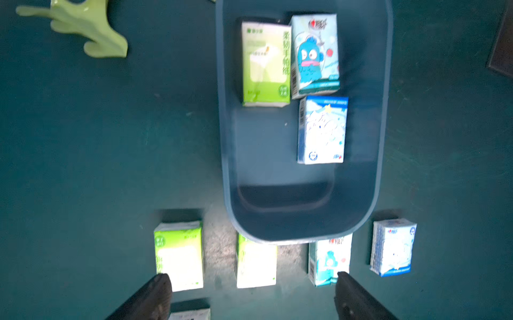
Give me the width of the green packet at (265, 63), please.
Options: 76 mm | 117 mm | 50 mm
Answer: 50 mm
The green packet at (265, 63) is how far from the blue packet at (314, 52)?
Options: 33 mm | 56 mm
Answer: 56 mm
